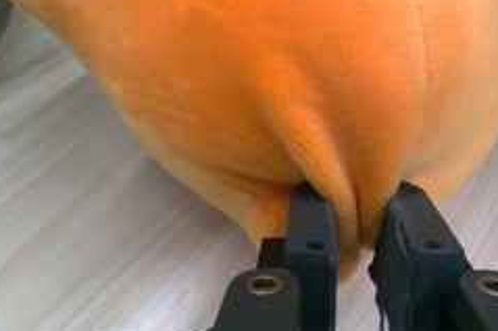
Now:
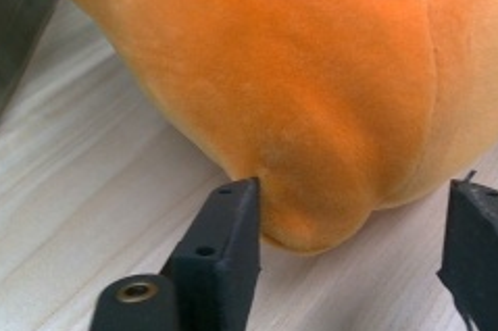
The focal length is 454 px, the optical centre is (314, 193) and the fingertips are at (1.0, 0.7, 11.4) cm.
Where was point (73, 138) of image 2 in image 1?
[31, 159]
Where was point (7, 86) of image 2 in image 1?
out of view
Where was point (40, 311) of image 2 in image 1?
out of view
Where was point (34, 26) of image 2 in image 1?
out of view
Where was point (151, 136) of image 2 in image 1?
[116, 158]
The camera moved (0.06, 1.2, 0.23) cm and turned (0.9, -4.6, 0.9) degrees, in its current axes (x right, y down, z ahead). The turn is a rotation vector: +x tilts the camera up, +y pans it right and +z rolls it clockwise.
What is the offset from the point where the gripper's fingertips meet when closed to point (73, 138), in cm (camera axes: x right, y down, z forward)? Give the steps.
Match in image 1: (31, 159)
Lens distortion: small
Corrected for the turn = (31, 159) rotated by (-0.9, 4.6, -0.9) degrees = (79, 171)
Parallax in y = 171 - 138 = 33 px
Pixels from centre = 171 - 193 = -22 px
Depth = (focal length * move down - pixels from centre * move ahead) / parallax = (454 * 1.2 - (-22) * 0.23) / 33 = (544.8 - (-5.06)) / 33 = 549.86 / 33 = 16.7 cm
Right of the camera = (x - centre x) * depth / focal length = (73 - 314) * 16.7 / 454 = -8.9 cm
Down from the camera = (y - centre y) * depth / focal length = (138 - 193) * 16.7 / 454 = -2.0 cm
Offset = (right, down, depth) - fingertips = (-8.9, -2.0, 16.7) - (1.0, 0.7, 11.4) = (-9.9, -2.7, 5.3) cm
Between the fingers? no
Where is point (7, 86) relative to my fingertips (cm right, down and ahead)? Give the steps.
Match in image 1: out of view, so can't triangulate
Estimated depth: about 16.3 cm
Right of the camera: about -11.2 cm
Down from the camera: about -3.9 cm
Offset = (right, down, depth) - fingertips = (-11.2, -3.9, 16.3) - (1.0, 0.7, 11.4) = (-12.2, -4.6, 4.9) cm
Between the fingers? no
